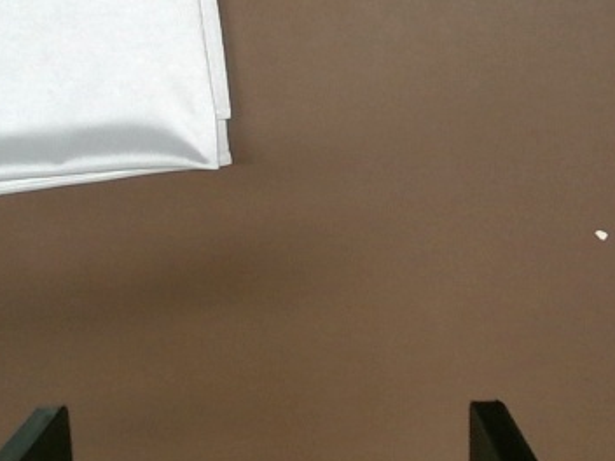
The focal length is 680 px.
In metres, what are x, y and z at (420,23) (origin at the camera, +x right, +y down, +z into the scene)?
(0.091, -0.167, 0.532)

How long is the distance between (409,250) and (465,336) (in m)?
0.091

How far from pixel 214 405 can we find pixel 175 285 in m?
0.114

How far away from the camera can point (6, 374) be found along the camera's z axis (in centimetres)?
61.1

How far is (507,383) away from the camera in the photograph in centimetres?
60.0

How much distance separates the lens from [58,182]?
56.0 centimetres

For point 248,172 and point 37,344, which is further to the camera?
point 37,344

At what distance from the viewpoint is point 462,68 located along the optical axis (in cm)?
53.9

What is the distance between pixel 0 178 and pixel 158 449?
10.78 inches

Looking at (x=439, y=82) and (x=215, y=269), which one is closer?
(x=439, y=82)

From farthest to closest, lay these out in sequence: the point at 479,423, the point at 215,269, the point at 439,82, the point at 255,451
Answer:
the point at 255,451, the point at 215,269, the point at 439,82, the point at 479,423

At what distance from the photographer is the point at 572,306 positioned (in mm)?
583

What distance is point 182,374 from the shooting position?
23.87 inches

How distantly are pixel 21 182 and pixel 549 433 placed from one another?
1.651 ft

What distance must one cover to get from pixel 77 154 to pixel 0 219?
0.092 metres

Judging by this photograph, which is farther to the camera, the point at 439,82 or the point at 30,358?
the point at 30,358

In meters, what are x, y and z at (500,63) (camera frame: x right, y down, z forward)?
(0.157, -0.136, 0.538)

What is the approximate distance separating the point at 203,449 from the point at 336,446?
0.118 meters

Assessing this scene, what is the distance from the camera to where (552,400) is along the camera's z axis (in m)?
0.602

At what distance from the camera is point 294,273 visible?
1.911 ft

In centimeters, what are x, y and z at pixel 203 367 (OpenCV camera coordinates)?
(-9.0, 11.8, 60.4)

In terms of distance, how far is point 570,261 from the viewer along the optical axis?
1.882ft

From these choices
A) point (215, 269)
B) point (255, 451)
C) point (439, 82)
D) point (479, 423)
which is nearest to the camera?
point (479, 423)
